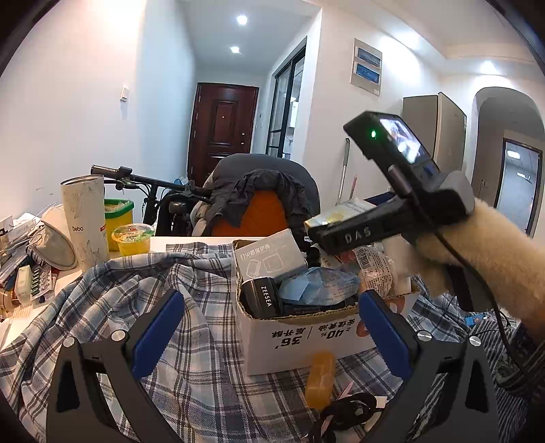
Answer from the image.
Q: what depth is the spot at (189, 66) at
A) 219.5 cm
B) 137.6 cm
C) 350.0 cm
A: A
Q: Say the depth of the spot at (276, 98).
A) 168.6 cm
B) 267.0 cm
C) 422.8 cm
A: B
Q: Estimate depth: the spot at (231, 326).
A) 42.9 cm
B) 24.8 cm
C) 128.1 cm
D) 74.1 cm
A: B
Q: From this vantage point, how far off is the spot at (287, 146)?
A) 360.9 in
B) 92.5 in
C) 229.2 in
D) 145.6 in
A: B
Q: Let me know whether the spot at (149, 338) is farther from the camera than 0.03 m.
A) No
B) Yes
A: B
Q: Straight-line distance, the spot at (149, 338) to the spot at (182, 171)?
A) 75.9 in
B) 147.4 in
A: B
